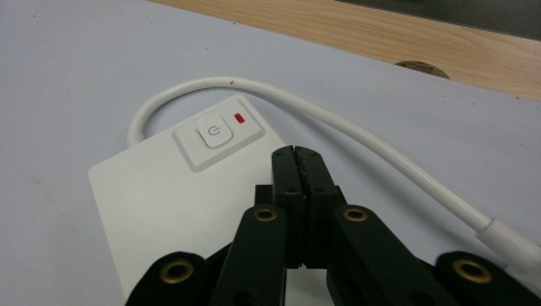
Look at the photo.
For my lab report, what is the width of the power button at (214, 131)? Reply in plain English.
12mm or so.
